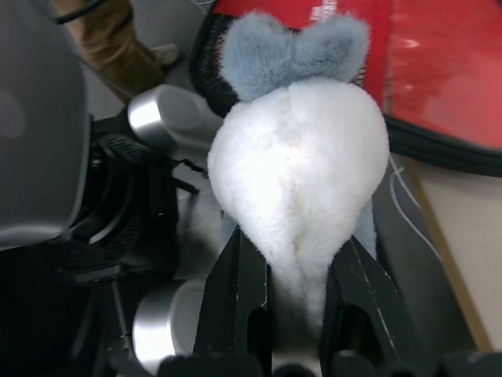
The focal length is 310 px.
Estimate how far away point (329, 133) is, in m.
0.06
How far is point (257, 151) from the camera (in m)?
0.07
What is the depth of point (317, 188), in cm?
6.3
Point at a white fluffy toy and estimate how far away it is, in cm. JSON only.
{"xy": [301, 170], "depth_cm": 6.3}
